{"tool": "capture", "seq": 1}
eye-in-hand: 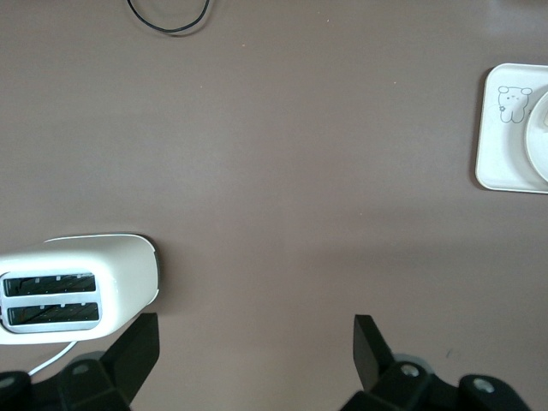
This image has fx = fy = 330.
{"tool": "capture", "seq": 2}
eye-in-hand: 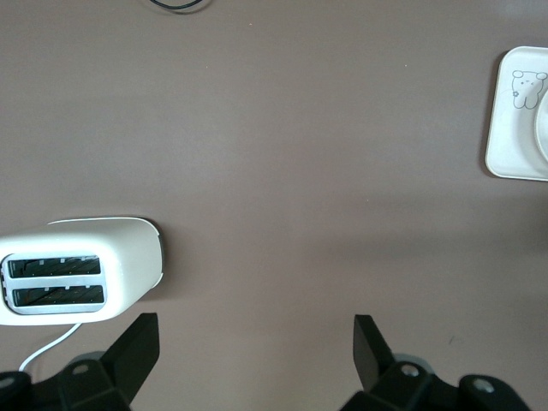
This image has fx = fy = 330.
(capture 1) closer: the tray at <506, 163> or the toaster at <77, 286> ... The toaster
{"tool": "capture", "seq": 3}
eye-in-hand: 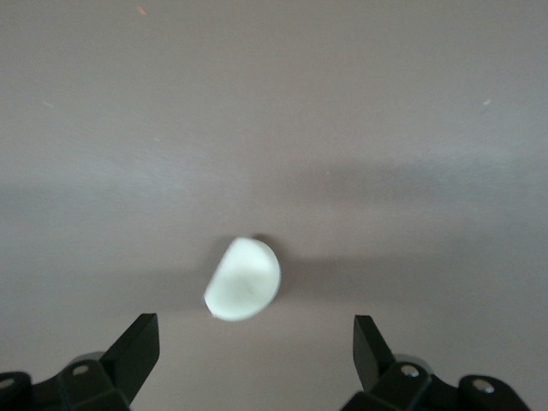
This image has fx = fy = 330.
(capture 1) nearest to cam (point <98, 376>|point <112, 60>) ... Point <98, 376>
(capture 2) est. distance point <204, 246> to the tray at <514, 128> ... 0.591 meters
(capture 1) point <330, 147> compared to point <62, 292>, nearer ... Point <62, 292>
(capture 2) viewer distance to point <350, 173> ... 0.592 meters
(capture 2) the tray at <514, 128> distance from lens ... 0.580 meters
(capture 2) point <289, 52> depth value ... 0.568 meters
